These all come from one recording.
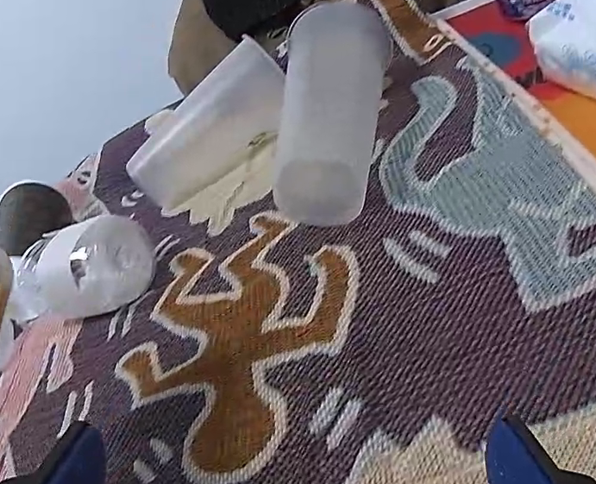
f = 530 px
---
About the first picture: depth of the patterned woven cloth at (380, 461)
0.193 meters
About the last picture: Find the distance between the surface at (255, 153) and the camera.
0.449 meters
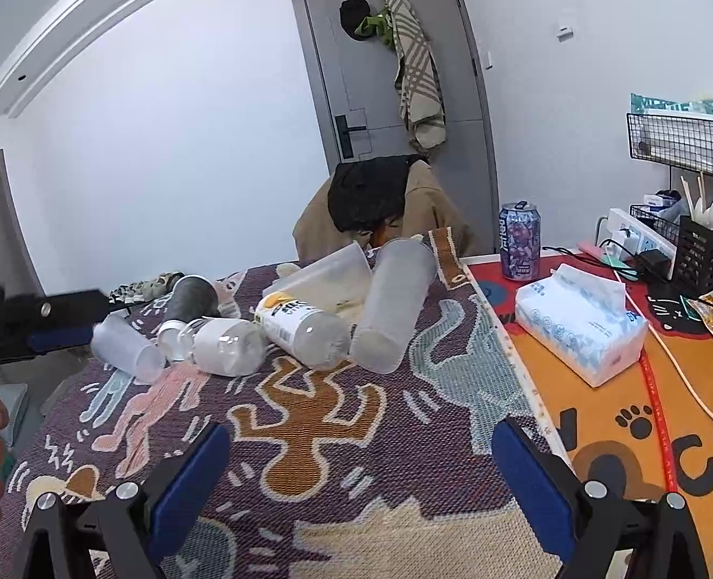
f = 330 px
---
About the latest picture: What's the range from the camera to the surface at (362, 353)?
0.330 meters
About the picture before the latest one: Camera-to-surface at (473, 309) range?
0.225 meters
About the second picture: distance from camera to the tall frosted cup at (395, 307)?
0.351 meters
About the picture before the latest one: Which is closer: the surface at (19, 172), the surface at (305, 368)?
The surface at (305, 368)
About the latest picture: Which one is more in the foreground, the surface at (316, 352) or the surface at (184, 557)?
The surface at (184, 557)
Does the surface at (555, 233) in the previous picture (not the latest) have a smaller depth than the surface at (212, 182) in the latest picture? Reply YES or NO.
YES
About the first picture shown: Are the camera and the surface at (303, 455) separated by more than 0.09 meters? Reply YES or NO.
YES
